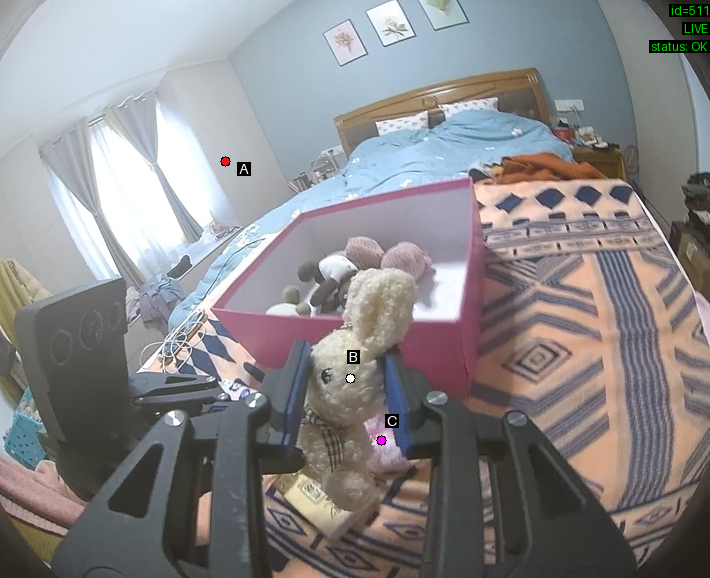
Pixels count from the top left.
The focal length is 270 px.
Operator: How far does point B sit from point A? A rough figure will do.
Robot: 2797 mm
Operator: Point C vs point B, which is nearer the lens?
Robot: point B
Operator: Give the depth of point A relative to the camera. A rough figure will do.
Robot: 2337 mm
